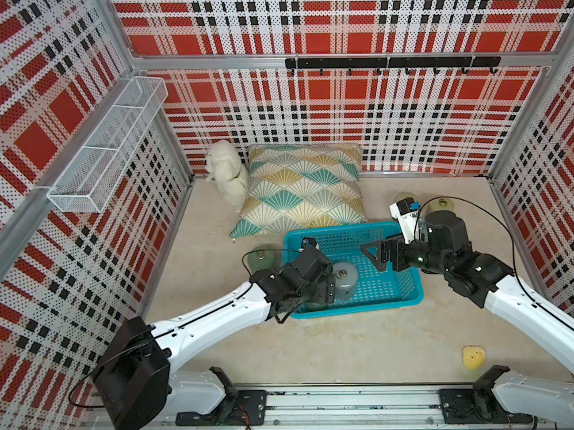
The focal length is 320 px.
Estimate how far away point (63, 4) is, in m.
0.700
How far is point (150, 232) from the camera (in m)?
1.031
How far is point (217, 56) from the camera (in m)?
0.919
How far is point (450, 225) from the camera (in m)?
0.568
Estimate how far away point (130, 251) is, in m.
0.923
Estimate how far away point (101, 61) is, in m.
0.817
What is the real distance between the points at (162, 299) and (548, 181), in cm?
120.3
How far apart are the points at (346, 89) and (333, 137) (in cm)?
20.3
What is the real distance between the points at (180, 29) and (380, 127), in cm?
67.3
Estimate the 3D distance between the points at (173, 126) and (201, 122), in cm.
10.2
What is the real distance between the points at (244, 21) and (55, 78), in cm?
44.6
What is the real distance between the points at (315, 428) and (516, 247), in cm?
80.1
